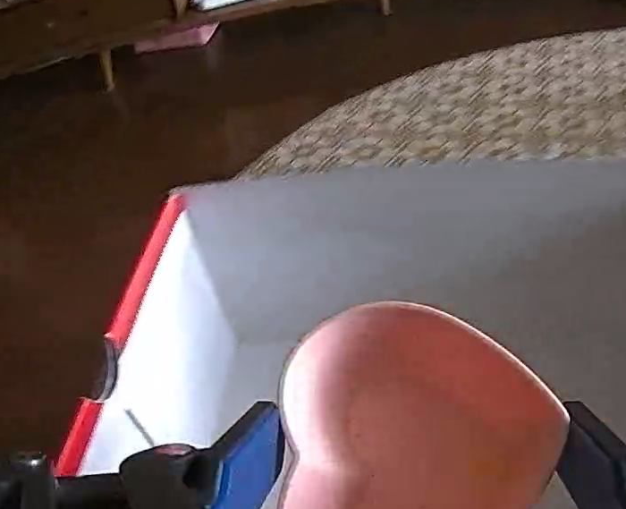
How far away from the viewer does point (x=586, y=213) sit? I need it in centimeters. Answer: Estimated at 27.4 cm.
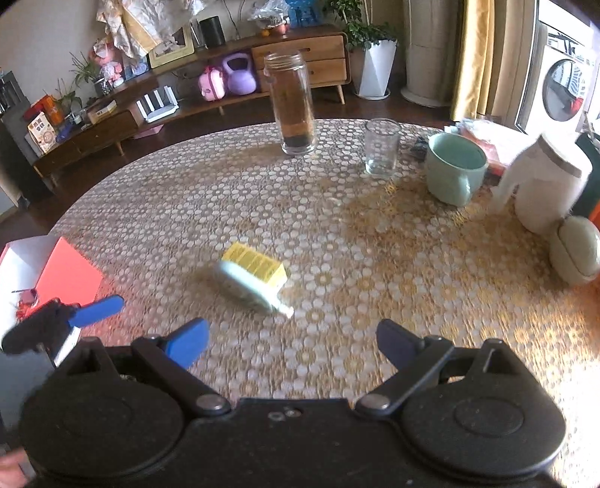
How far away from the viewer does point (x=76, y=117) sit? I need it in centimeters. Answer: Estimated at 146.2 cm.
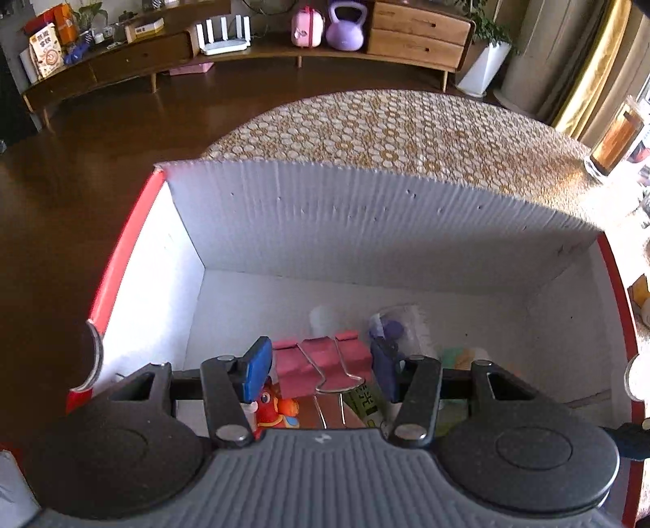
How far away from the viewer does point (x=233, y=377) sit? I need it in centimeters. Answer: Estimated at 9.7 cm.
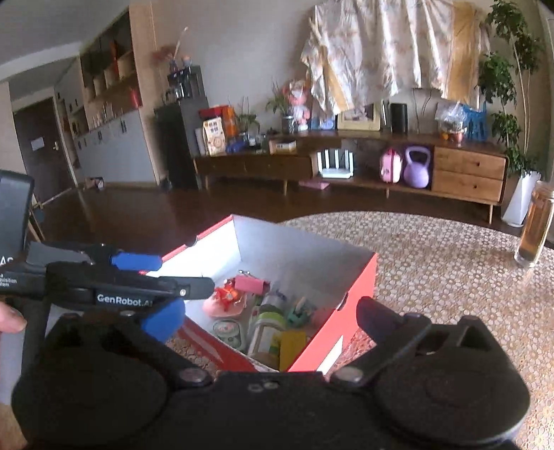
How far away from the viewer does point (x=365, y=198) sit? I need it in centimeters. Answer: Estimated at 187.7 cm.
